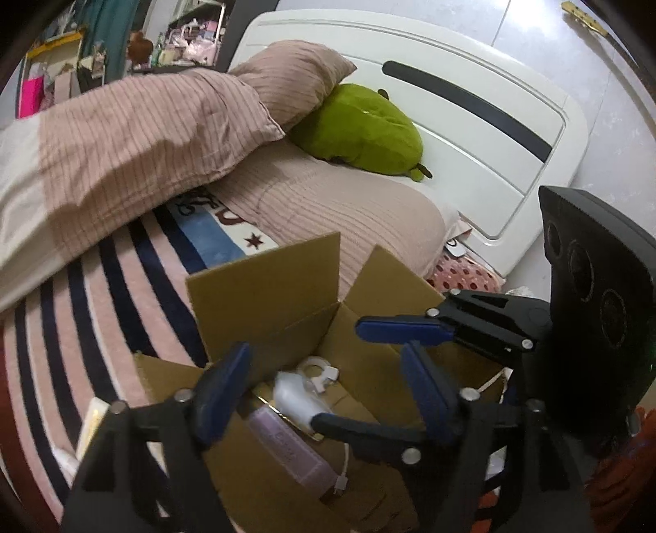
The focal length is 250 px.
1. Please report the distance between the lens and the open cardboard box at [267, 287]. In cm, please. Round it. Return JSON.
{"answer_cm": 17}
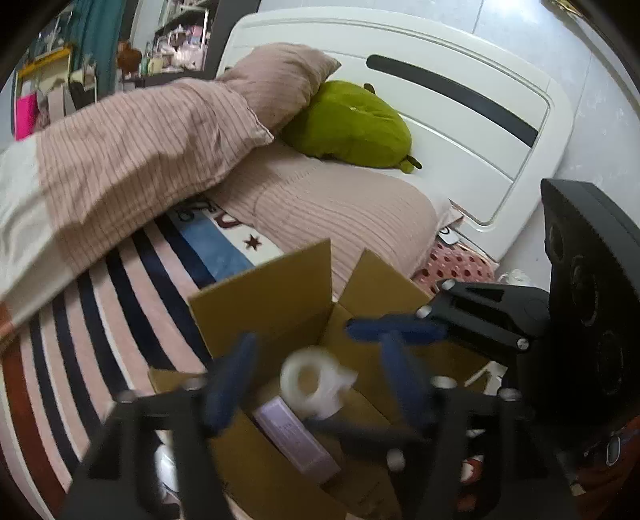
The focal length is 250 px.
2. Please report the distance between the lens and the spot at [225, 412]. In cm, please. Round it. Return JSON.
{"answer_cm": 7}
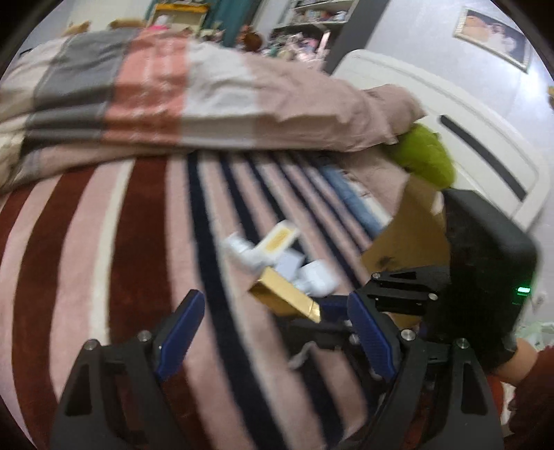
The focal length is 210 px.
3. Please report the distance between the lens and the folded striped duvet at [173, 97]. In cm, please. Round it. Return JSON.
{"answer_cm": 32}
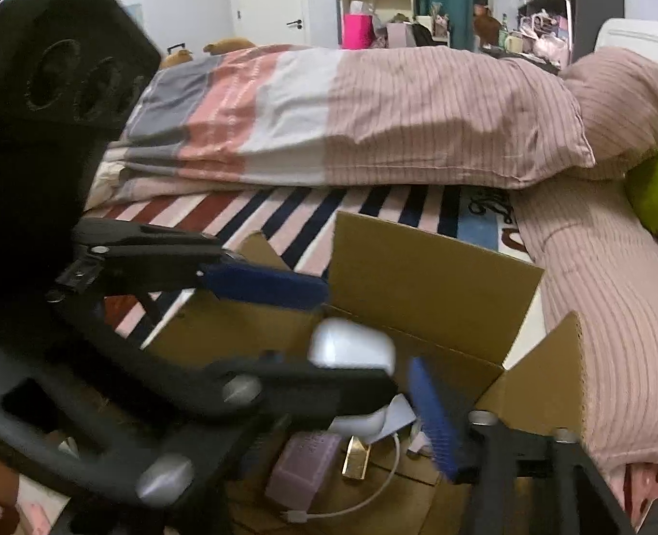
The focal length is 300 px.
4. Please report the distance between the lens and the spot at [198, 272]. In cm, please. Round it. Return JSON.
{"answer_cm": 12}
